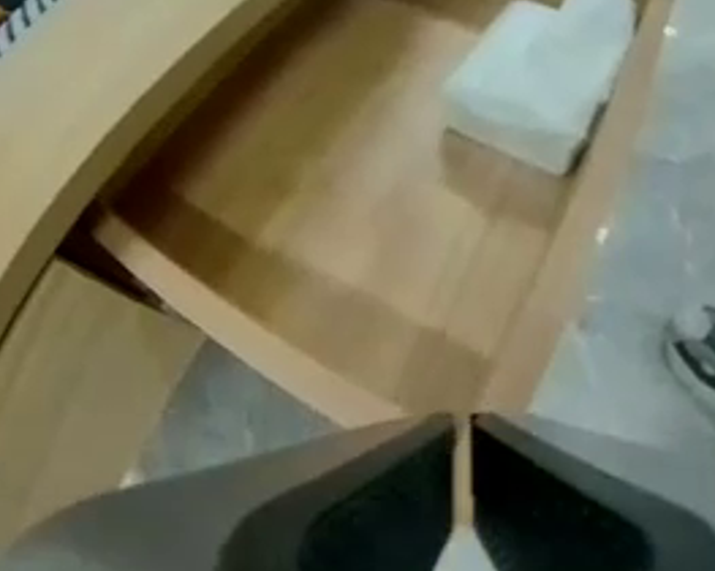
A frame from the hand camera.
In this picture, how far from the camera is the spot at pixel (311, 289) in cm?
24 centimeters
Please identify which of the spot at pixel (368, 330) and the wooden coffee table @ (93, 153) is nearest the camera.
the wooden coffee table @ (93, 153)
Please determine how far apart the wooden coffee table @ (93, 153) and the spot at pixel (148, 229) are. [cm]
12 centimeters
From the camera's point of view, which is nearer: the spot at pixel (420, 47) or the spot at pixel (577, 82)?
the spot at pixel (577, 82)
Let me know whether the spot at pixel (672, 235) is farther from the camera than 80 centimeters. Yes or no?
no
